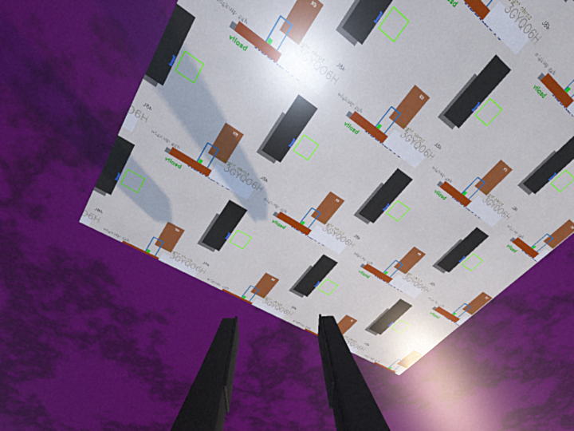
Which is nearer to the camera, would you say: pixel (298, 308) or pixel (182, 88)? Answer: Pixel (182, 88).
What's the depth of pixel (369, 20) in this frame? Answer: Approximately 4.4 inches.
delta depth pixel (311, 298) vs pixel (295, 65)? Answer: Approximately 2.1 inches.
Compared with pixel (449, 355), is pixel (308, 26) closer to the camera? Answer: Yes.
